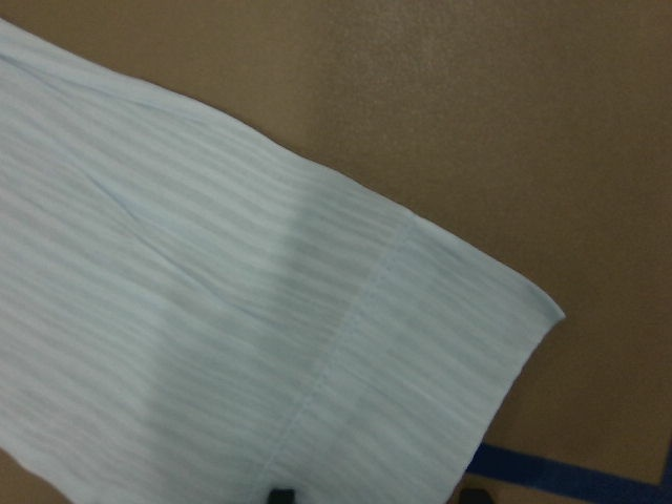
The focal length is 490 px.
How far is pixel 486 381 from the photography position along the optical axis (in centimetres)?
14.5

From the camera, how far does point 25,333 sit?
5.78 inches

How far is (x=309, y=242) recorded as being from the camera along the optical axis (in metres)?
0.15

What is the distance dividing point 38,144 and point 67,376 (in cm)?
7.1

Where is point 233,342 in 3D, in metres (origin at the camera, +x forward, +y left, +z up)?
(0.147, 0.031, -0.028)

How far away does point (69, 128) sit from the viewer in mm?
147

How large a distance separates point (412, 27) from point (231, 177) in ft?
0.23

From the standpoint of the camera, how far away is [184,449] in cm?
14.5

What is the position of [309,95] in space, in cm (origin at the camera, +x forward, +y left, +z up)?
(14.6, 0.8, 4.7)

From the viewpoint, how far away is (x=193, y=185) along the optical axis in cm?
14.7

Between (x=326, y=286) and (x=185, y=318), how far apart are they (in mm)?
44

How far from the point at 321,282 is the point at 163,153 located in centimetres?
6.2

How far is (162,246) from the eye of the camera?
0.15 m

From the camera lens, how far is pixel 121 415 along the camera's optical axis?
0.15 m

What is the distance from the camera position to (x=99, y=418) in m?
0.15

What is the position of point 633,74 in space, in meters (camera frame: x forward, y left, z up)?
(0.145, -0.089, 0.053)

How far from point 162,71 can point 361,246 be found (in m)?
0.08

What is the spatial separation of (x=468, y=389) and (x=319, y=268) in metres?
0.06
